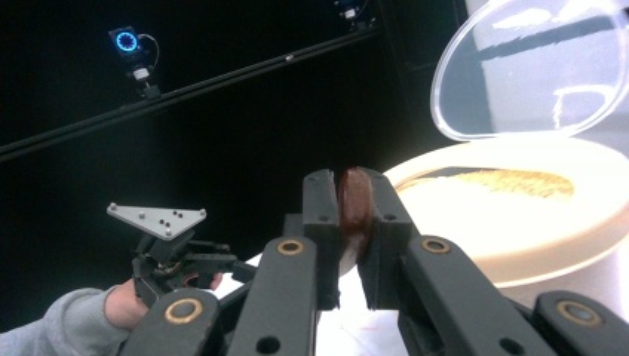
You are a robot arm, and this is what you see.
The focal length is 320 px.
### Find the distance between pixel (x=290, y=291) and the camera.
I'd estimate 6 cm.

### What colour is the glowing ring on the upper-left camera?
Blue

### Camera distance of pixel (x=525, y=28)?
Depth: 27 cm.

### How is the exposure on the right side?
Very bright and overexposed

### Estimate the distance from the camera to the spot at (x=356, y=214).
Depth: 8 cm.

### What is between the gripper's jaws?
A reddish-brown object is held between the gripper's jaws.

### If you measured straight from the spot at (x=356, y=214) to pixel (x=525, y=28) with a ruler, what would you get?
Close to 28 cm.

